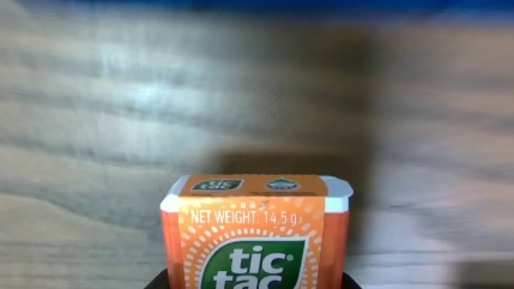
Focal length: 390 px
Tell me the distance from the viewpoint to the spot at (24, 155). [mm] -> 114
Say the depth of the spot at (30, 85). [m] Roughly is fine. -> 0.11
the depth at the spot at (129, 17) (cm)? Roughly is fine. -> 11
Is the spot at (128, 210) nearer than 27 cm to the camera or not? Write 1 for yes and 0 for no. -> 1
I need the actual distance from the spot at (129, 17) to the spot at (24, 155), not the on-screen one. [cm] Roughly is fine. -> 5
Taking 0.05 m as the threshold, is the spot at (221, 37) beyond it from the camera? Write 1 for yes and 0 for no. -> 1
